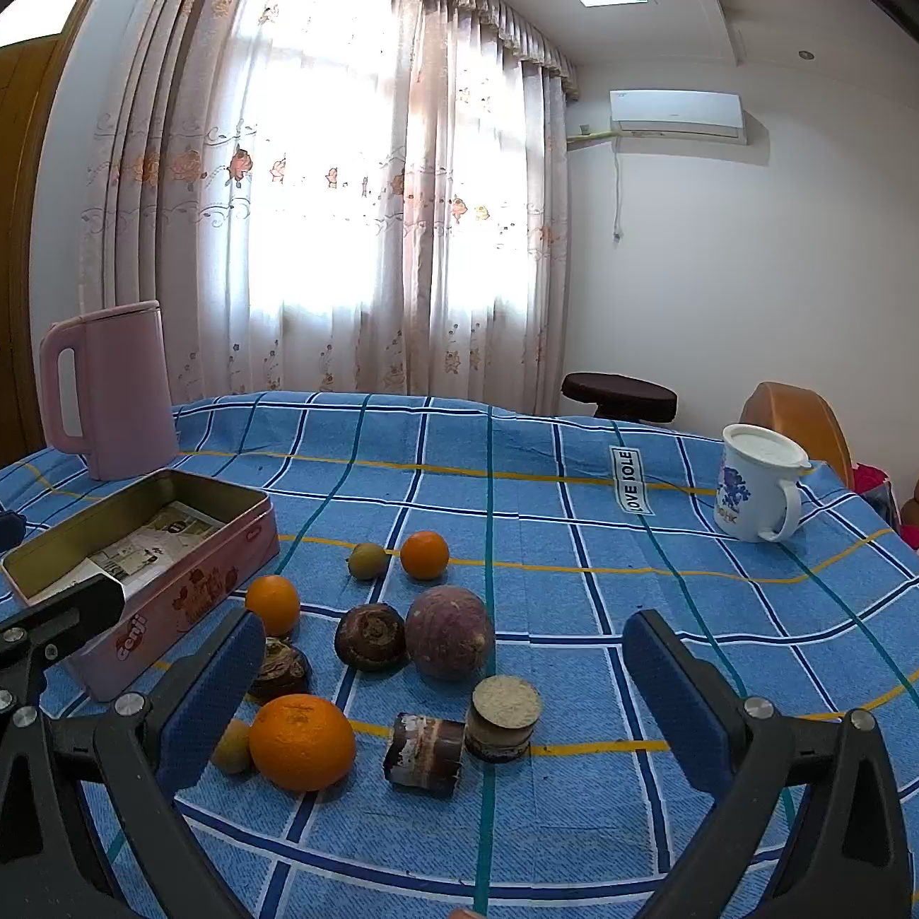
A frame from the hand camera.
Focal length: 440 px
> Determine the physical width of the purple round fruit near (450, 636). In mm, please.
45 mm
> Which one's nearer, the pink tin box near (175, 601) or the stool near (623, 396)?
The pink tin box
